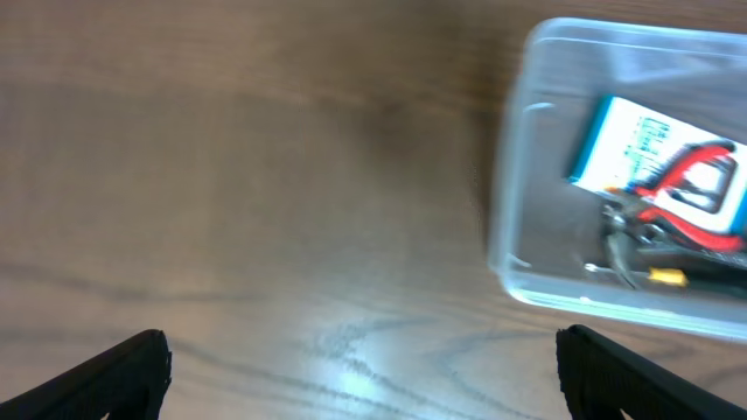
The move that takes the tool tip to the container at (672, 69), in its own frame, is 24 cm right, 4 cm up and 26 cm forward.
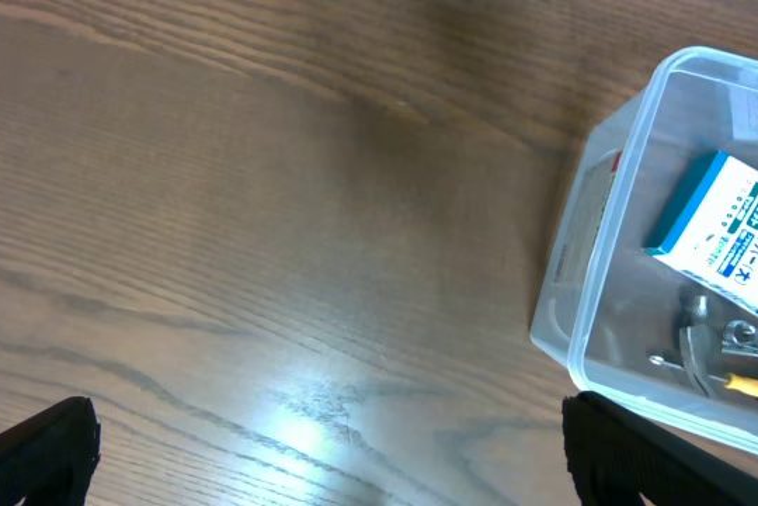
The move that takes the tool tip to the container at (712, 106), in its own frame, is 22 cm right, 3 cm up and 22 cm forward.
